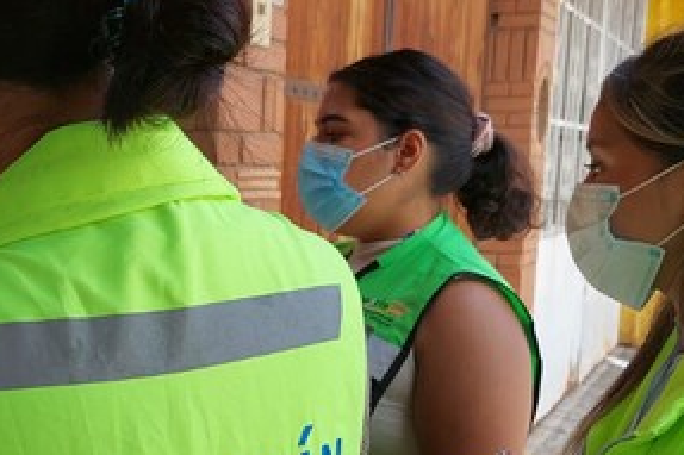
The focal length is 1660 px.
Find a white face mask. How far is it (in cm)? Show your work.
Position in the image: (608, 248)
Edges: (592, 184), (637, 308)
Size in pixels = sqrt((637 - 592)**2 + (308 - 184)**2) = 132 px
Physical size ~ 12.0 cm
Distance from the camera = focal length * physical size / size in pixels = 1660 * 12.0 / 132 = 150.9 cm
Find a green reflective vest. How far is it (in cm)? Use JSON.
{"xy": [392, 348], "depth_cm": 183.9}
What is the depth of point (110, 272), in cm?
105.3
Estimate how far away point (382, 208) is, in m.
1.991
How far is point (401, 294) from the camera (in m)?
1.856
